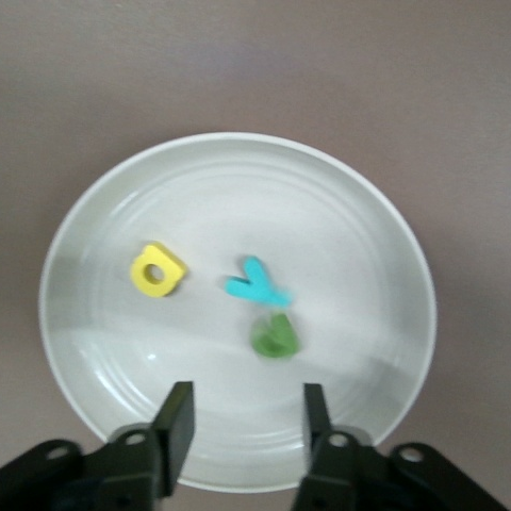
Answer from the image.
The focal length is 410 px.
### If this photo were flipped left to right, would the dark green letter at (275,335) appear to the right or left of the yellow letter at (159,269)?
Left.

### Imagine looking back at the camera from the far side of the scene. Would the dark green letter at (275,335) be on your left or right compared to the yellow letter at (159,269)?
Left.

